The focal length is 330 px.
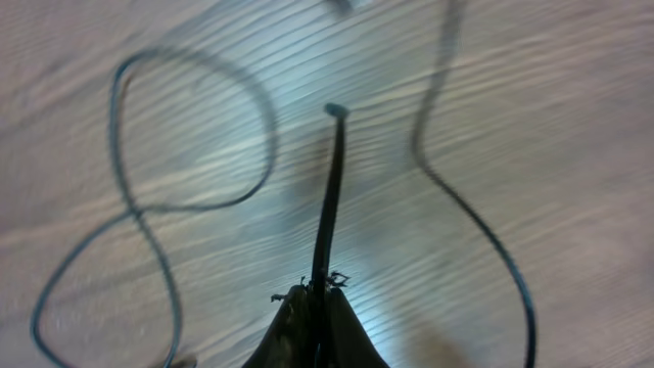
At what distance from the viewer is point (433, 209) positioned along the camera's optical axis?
1.050ft

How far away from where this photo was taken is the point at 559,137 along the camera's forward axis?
316mm

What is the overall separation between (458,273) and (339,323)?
0.30m

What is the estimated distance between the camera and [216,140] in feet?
0.97

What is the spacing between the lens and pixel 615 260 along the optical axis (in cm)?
34.2

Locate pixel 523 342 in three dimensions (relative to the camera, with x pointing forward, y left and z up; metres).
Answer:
(0.351, -0.214, -0.172)

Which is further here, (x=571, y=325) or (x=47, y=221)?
(x=571, y=325)

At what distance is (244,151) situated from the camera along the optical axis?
0.985 ft

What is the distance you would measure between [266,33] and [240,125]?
8.2 cm

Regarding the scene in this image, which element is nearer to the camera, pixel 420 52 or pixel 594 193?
pixel 420 52

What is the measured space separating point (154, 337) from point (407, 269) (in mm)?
259

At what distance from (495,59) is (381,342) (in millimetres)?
297

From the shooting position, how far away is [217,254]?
12.37 inches

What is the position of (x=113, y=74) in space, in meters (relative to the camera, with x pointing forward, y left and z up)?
(0.283, 0.181, 0.093)

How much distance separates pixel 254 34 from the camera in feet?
0.93

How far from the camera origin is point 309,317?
74 millimetres

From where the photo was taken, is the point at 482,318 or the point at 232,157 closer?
the point at 232,157
